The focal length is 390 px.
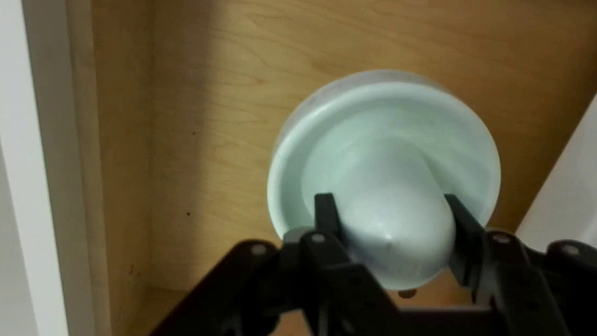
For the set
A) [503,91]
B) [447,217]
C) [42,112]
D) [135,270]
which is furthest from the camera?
[135,270]

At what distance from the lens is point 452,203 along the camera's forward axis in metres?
0.154

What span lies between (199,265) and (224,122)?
0.164 metres

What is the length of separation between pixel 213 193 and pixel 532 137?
0.933 ft

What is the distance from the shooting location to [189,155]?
13.41 inches

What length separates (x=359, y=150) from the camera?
16.4 centimetres

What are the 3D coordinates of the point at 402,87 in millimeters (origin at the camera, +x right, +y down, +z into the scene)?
(40, -31, 150)

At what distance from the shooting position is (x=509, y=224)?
1.233ft

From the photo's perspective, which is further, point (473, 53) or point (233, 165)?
point (233, 165)

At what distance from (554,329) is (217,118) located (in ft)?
0.930

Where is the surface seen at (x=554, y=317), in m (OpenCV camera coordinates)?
(0.055, 0.032, 0.082)

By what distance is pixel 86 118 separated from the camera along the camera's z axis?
0.220m

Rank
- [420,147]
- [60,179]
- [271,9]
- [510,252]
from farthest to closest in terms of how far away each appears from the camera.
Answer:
[271,9] > [60,179] > [420,147] > [510,252]

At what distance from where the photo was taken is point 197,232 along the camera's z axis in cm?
38.3

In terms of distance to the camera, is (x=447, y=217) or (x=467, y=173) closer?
(x=447, y=217)

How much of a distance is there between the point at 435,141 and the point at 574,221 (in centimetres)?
8.5

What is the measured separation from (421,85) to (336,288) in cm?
9.2

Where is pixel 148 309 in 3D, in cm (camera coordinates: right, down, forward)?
(-15.0, 14.3, 39.7)

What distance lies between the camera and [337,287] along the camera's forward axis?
93 millimetres

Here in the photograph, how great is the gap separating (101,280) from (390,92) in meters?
0.243

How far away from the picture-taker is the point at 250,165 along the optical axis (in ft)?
1.137

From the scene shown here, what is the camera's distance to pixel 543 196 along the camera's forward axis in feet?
0.712

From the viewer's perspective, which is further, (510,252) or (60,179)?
(60,179)
